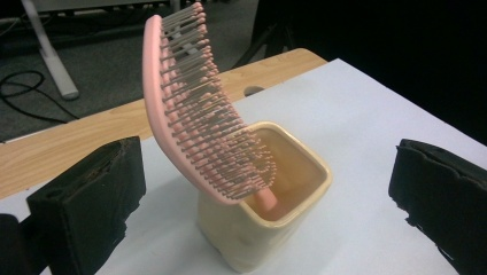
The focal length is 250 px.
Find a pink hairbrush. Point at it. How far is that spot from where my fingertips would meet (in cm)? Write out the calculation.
Where the fingertips would meet: at (264, 154), depth ≈ 11.4 cm
Pink hairbrush: at (198, 123), depth ≈ 11.1 cm
Forward = object depth − fingertip depth = 11.1 − 11.4 = -0.3 cm
Right of the fingertips ≈ -3.0 cm
Down from the fingertips ≈ -1.4 cm
Straight-line distance = √(forward² + right² + down²) = √((-0.3)² + (-3.0)² + (-1.4)²) = 3.3 cm
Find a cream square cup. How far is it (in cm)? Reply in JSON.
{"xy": [270, 228], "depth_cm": 15.5}
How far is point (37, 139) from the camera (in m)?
0.317
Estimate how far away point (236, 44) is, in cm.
179.0
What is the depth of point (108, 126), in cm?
35.0
